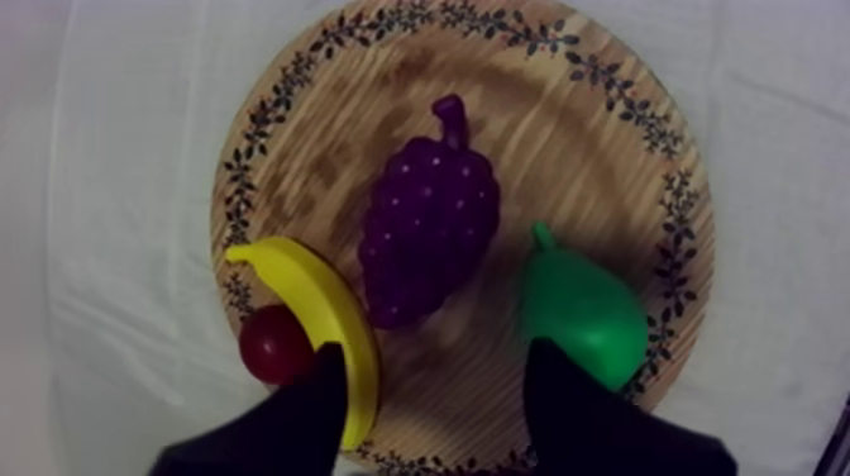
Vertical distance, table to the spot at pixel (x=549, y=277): 4 cm
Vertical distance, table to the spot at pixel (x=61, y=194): 0 cm
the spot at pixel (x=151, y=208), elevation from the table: 0 cm
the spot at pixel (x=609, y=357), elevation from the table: 6 cm
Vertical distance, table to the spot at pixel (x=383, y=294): 4 cm
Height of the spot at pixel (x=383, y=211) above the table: 5 cm
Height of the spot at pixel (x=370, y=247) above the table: 4 cm
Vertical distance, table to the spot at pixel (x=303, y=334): 4 cm
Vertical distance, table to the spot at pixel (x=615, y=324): 6 cm
